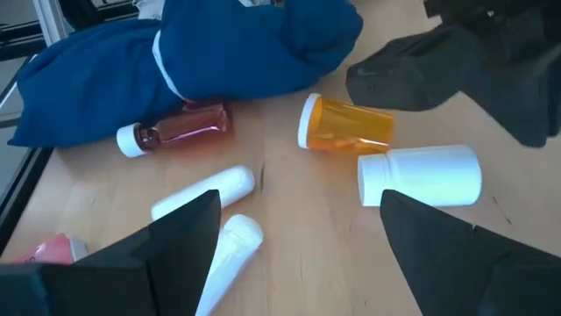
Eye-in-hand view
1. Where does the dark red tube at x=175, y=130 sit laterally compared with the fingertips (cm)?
Left 10.6 cm
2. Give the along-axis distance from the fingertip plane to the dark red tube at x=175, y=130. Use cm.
15.4 cm
